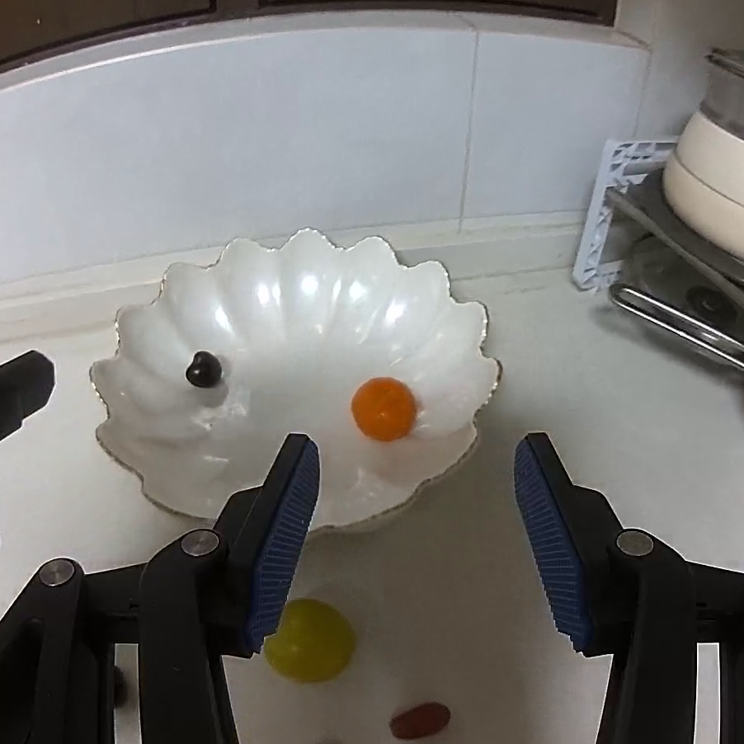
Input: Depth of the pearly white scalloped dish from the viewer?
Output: 16.3 inches
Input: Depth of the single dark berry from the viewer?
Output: 14.5 inches
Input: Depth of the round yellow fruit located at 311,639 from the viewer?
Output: 8.3 inches
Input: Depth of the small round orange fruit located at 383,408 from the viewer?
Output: 13.3 inches
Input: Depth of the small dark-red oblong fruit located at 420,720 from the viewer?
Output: 7.9 inches
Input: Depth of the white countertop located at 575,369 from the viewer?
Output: 16.8 inches
